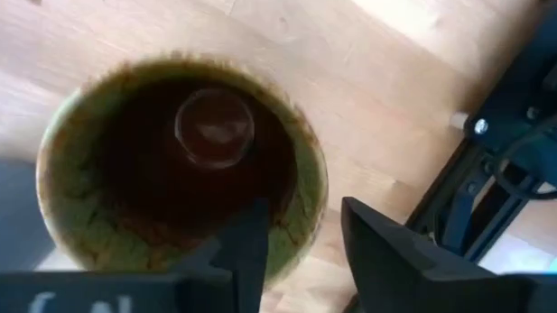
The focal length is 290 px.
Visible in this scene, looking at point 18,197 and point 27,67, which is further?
point 18,197

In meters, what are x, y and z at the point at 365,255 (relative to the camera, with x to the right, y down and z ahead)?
(0.025, 0.028, 0.083)

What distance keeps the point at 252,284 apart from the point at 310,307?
23.2 centimetres

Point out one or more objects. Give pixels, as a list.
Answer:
- brown mug (84, 203)

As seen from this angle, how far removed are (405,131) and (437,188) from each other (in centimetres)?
5.7

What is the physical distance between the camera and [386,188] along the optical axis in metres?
0.242

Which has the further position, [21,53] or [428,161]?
[428,161]

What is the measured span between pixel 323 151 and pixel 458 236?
4.74 inches

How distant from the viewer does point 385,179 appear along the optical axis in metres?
0.238

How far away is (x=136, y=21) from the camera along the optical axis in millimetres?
179

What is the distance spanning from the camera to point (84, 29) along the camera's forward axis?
0.582ft

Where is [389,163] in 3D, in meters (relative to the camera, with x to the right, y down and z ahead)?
(0.089, 0.006, 0.234)

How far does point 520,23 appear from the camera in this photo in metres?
0.210

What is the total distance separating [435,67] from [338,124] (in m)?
0.082

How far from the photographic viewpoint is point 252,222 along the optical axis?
0.081 m

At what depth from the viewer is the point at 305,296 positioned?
0.269m

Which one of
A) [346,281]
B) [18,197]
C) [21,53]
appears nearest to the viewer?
[21,53]

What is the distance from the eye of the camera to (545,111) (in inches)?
8.05
